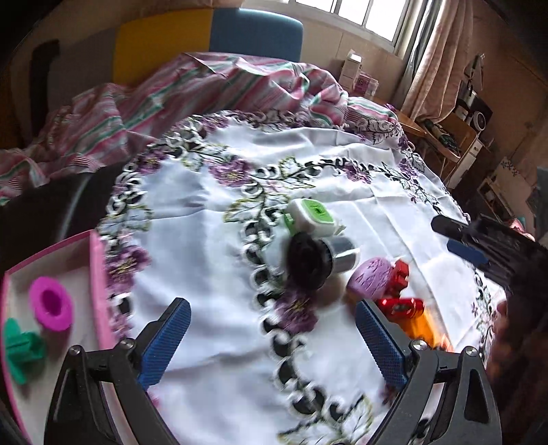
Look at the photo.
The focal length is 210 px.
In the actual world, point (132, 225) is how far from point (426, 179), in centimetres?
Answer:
About 64 centimetres.
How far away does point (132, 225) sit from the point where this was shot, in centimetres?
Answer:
About 22 centimetres.
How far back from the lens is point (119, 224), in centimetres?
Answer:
About 21 centimetres.
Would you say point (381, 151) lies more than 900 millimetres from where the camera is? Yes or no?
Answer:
No.
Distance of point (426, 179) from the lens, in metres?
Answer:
About 0.44 metres.
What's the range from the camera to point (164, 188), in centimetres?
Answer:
About 26 centimetres.
